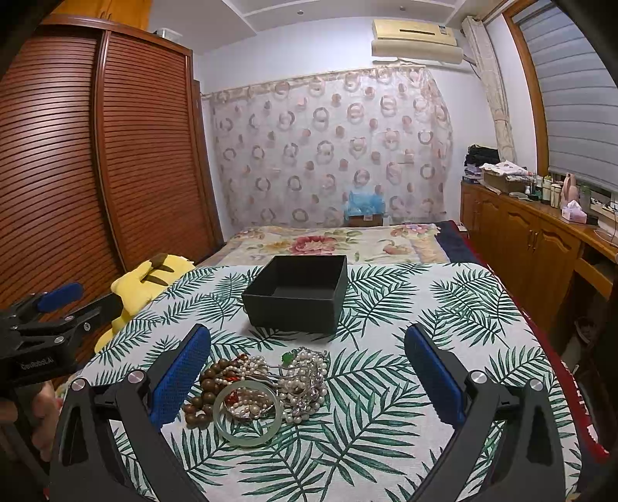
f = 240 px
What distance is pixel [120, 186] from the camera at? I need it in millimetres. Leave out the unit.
740
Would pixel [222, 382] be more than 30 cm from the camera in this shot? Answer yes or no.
no
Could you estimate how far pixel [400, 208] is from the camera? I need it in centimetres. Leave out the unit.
208.5
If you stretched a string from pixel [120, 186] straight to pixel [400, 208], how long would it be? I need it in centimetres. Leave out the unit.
214.9
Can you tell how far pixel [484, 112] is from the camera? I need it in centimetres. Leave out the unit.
147.5
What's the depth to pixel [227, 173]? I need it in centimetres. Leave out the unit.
223.8
